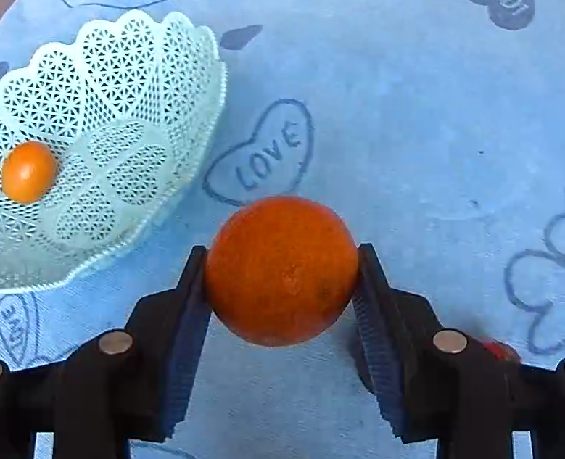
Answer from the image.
What's the z-distance of the small orange fruit near <30, 172> from the camera?
~26.0 centimetres
What's the range from the camera to the basket near <171, 79>?
~28.7 centimetres
Please tell me the depth of pixel <551, 308> as seen from the camera.
~18.0 centimetres
Give me the depth of pixel <523, 436>.
~15.4 centimetres
Which has more distance from the camera: pixel <9, 76> or pixel <557, 156>?
Pixel <9, 76>
